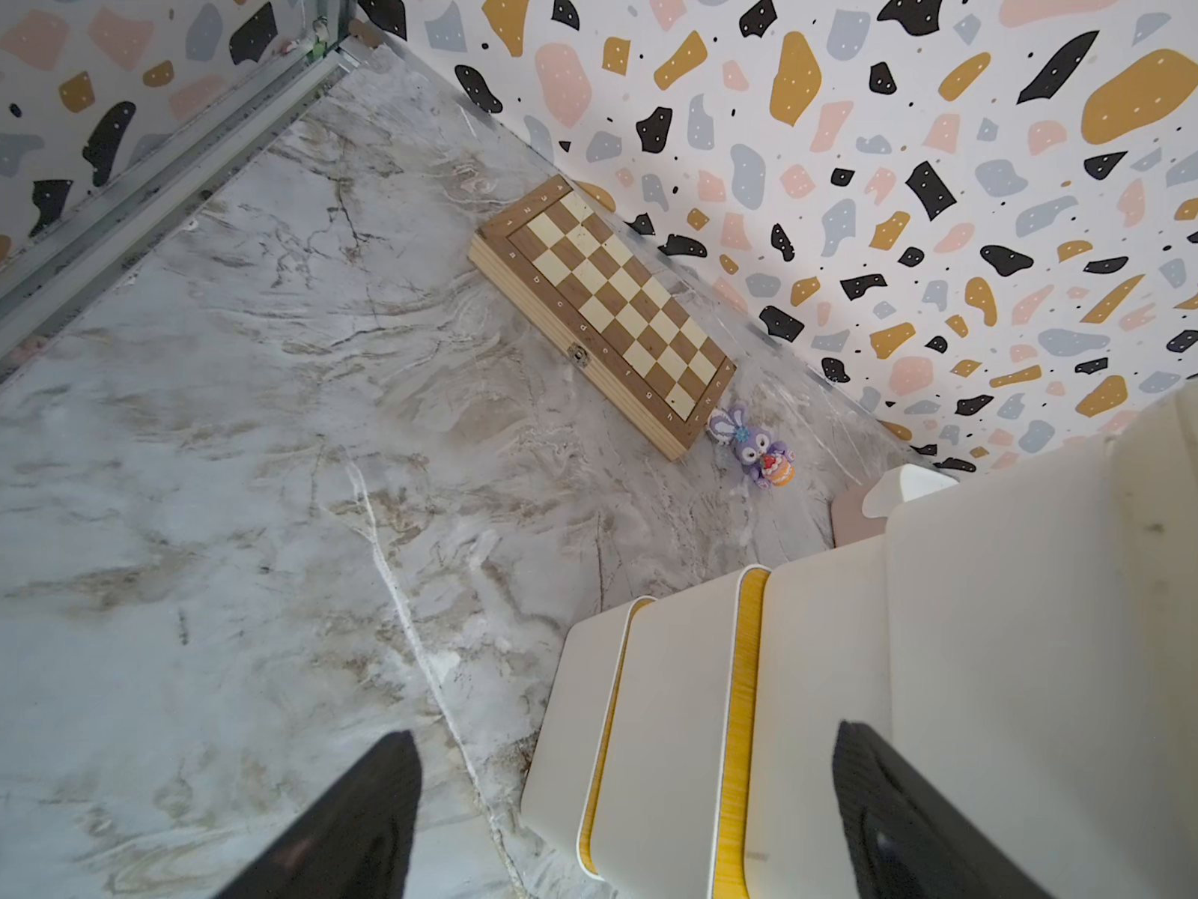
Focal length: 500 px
The true length of the wooden chessboard, not its pixel size, is 23.5 cm.
Out of the wooden chessboard and the small toy at column 762, row 454, closest to the camera is the wooden chessboard.
